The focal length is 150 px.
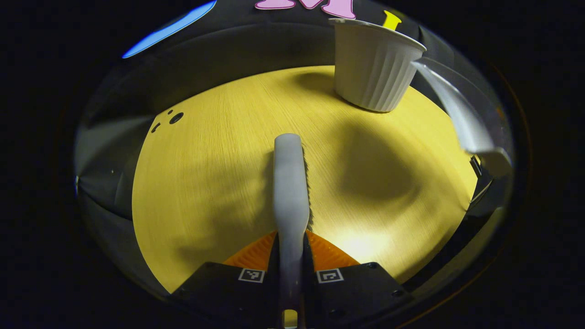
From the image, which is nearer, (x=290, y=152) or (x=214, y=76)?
(x=290, y=152)

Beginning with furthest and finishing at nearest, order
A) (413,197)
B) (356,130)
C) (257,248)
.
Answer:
(356,130), (413,197), (257,248)

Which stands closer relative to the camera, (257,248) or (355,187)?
(257,248)

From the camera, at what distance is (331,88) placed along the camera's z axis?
0.821 ft

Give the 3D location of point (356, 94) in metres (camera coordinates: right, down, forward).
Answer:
(0.108, -0.137, 0.200)

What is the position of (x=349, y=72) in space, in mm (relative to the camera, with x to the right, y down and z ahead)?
(91, -169, 171)

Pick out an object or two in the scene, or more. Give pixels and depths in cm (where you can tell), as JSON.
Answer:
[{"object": "small grey broom", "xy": [289, 183]}, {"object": "grey dustpan", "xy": [461, 116]}, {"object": "yellow desktop", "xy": [205, 173], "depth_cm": 16.6}, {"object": "white ribbed garbage bin", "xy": [373, 68], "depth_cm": 13.7}]

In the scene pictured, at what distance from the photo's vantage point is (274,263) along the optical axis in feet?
0.263

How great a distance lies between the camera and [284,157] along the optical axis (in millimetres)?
140

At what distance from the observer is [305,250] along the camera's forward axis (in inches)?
3.84

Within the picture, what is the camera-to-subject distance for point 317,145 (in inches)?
7.19

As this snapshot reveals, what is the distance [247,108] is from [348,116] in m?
0.168

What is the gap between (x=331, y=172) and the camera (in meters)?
0.164

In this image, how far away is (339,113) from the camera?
0.212 metres

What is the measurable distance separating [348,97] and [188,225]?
32.8cm

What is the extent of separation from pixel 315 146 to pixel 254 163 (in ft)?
0.259

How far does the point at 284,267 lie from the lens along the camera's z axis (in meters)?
0.088

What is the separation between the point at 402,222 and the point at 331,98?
0.251 meters
